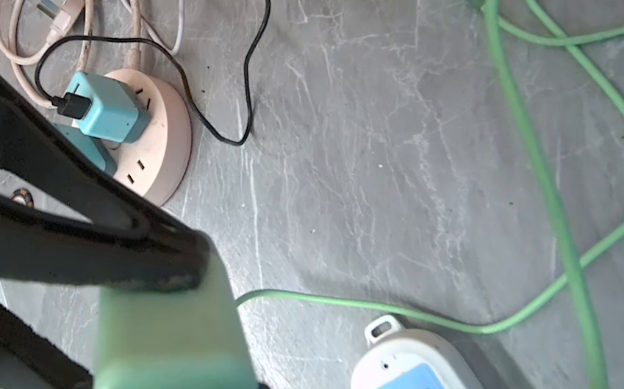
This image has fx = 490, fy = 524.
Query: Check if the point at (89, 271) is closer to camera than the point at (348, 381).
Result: Yes.
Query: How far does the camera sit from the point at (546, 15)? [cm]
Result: 27.0 centimetres.
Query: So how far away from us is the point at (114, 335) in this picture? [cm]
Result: 8.1 centimetres.
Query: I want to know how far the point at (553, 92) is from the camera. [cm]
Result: 27.1 centimetres.
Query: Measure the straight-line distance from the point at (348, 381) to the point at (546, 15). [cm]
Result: 20.1 centimetres.
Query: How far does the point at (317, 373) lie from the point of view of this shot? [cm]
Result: 30.3 centimetres.
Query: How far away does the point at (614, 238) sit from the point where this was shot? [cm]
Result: 24.7 centimetres.
